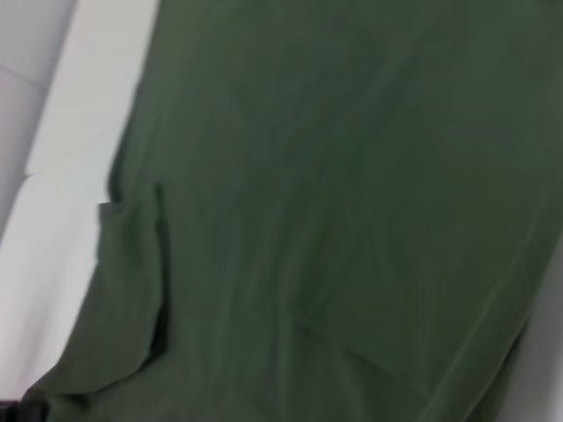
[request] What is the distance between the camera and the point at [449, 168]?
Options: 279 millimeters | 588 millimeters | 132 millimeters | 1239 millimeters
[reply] 279 millimeters
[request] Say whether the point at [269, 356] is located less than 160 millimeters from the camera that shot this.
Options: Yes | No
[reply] No
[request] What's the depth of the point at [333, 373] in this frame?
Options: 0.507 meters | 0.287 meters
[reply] 0.287 meters
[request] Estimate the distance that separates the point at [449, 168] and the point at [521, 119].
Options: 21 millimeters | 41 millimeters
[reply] 41 millimeters
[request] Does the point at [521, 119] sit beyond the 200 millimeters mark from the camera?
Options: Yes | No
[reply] Yes
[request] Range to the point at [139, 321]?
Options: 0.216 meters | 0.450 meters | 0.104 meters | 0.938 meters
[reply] 0.450 meters
